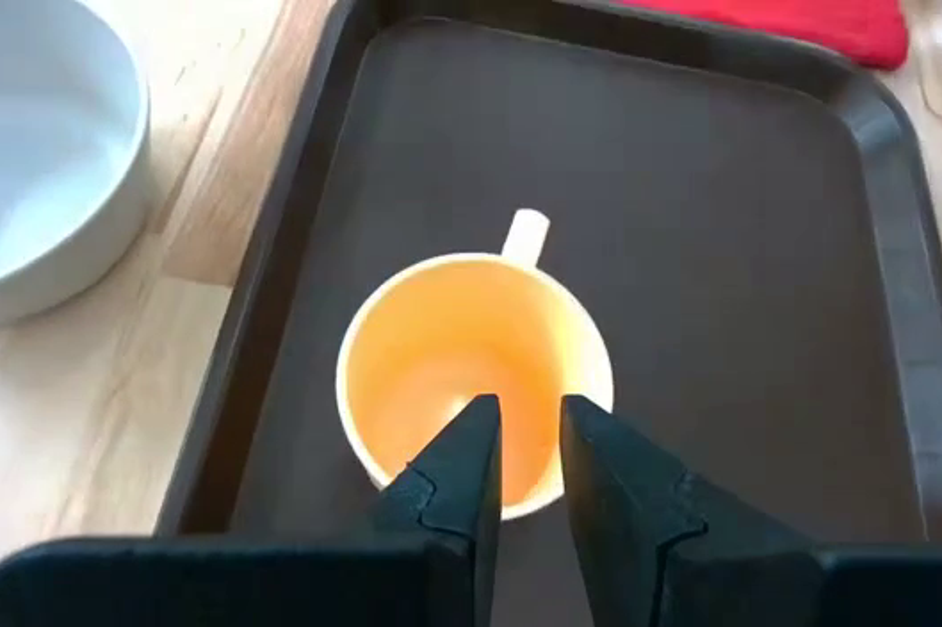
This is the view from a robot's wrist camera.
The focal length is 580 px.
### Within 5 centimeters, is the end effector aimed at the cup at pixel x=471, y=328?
Yes.

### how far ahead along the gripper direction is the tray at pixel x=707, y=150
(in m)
0.268 meters.

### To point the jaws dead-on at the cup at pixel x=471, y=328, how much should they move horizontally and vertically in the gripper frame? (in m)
0.016 meters left / 0.028 meters down.

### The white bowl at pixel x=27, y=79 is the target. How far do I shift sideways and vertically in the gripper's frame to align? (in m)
0.239 meters left / 0.074 meters up.

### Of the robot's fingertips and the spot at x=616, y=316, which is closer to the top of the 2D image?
The spot at x=616, y=316.

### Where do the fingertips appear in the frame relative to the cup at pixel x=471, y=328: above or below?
Below.

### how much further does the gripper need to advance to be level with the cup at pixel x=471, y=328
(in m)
0.128 meters.

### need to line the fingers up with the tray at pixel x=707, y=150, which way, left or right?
Right.

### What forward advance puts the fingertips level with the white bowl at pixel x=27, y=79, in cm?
21.2 centimeters.

